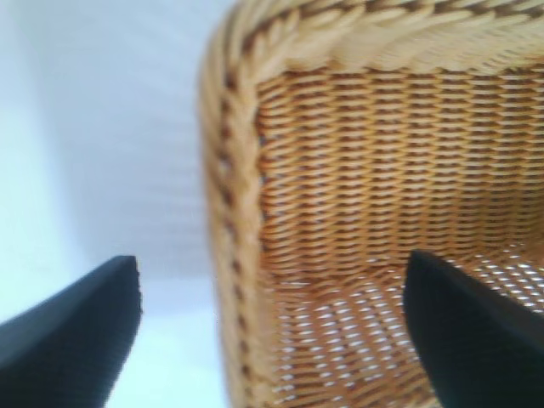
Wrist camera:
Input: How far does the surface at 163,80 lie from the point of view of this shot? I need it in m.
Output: 0.213 meters
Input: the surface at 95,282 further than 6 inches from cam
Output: Nope
